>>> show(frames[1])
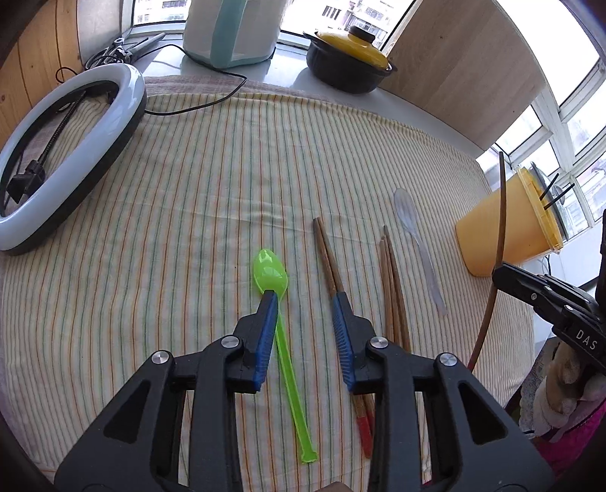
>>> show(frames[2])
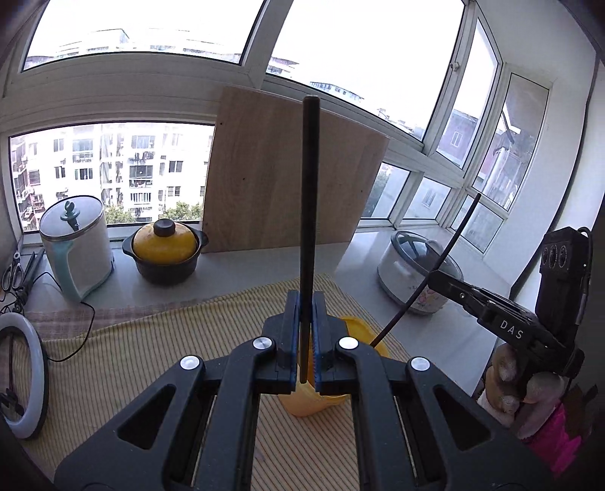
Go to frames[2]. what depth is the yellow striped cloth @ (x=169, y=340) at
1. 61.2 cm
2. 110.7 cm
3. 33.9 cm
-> 3.
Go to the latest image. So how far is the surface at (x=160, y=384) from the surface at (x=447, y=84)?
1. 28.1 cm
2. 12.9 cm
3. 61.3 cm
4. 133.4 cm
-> 4.
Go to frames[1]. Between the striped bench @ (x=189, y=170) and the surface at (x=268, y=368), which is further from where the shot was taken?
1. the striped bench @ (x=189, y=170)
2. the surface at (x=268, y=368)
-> 1.
